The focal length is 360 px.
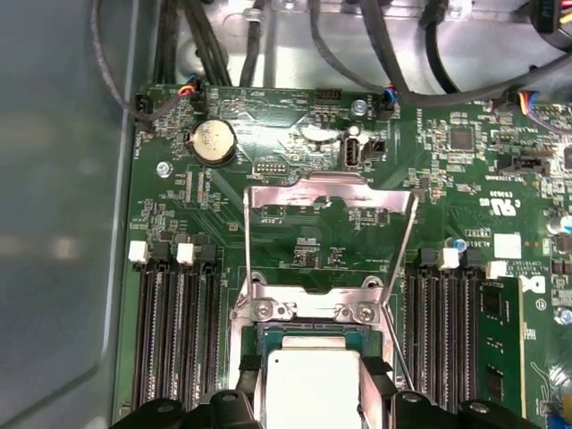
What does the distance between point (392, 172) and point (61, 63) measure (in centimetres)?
14.4

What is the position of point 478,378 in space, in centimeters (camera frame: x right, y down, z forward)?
(8.8, 7.2, 15.8)

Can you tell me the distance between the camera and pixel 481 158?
17.6cm

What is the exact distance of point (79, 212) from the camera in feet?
0.44

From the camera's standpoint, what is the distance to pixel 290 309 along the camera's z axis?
16.1cm

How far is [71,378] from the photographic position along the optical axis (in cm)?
13.2

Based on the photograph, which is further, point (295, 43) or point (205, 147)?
point (295, 43)

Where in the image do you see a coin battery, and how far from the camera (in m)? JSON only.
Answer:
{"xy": [213, 139], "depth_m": 0.169}

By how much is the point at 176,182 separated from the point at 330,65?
0.343 feet

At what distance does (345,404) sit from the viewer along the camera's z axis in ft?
0.49

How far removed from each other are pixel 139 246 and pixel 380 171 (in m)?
0.12

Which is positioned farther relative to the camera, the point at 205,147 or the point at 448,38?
the point at 448,38

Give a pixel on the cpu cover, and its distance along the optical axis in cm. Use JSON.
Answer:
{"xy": [331, 189], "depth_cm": 16.6}

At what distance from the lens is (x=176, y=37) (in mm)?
195

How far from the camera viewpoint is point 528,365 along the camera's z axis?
166 millimetres

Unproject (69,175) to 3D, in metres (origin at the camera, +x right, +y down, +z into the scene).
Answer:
(-0.078, -0.016, 0.127)

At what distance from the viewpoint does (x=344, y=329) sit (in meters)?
0.16

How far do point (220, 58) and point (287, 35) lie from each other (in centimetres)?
4.0

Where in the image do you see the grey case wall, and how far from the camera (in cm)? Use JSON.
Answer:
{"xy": [54, 224], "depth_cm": 11.9}

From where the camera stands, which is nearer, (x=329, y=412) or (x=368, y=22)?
(x=368, y=22)
